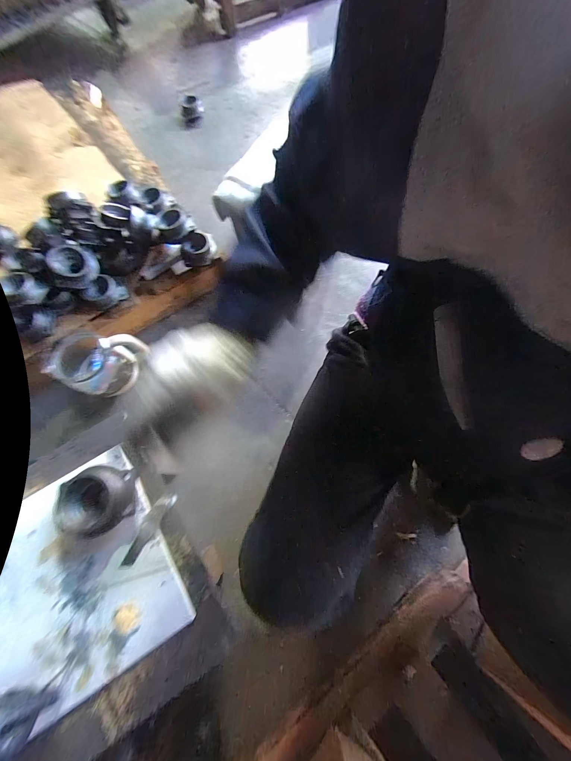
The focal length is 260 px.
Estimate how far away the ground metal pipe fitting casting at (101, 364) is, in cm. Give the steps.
Opposite edges: (43, 363), (141, 363)
Physical size ≈ 27.4 cm
Apparent size = 141 − 43 = 98 px
Depth = focal length × physical size / apparent size = 260 × 27.4 / 98 = 72.7 cm
